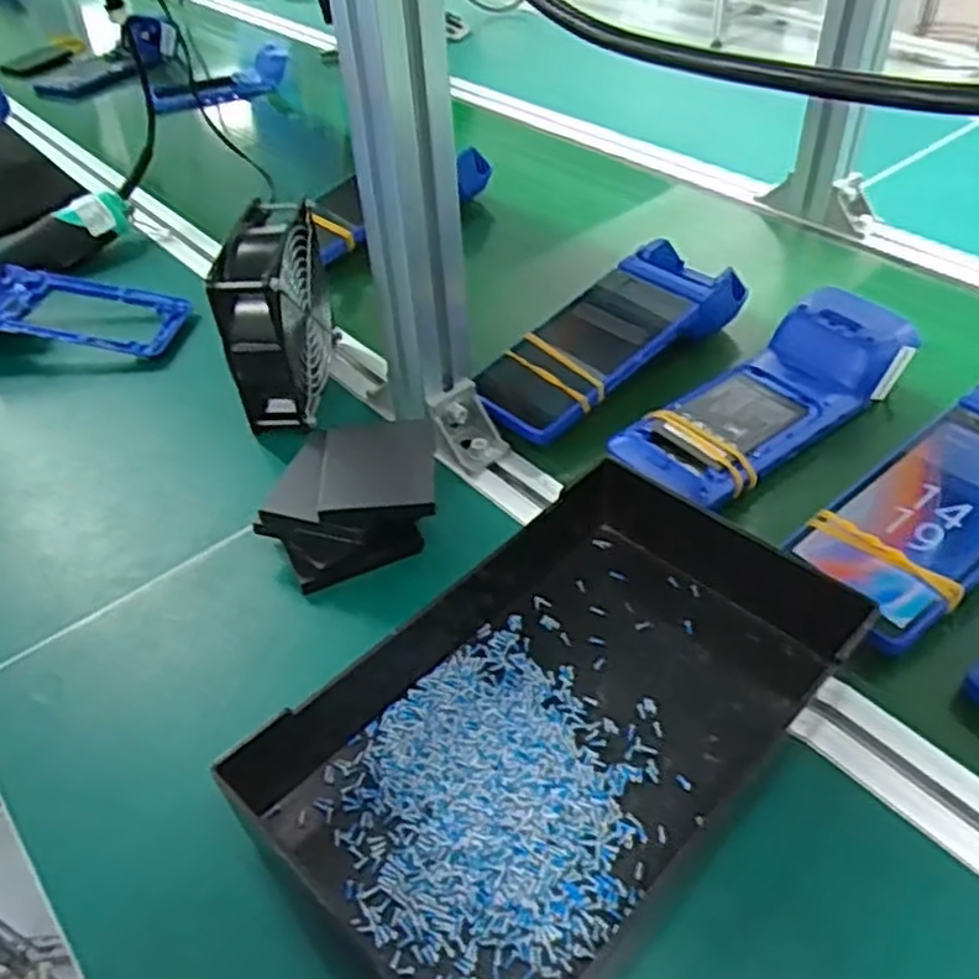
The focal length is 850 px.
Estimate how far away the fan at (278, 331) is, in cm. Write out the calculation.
Edges: (255, 200), (294, 429)
Real size ≈ 16.3 cm
Size in the image = √((294 - 255)² + (429 - 200)²) = 232 px
Depth = focal length × real size / size in the image = 850 × 16.3 / 232 = 59.7 cm
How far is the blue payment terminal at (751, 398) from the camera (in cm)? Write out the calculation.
Edges: (657, 483), (893, 314)
Real size ≈ 19.0 cm
Size in the image = √((893 - 657)² + (483 - 314)²) = 290 px
Depth = focal length × real size / size in the image = 850 × 19.0 / 290 = 55.7 cm
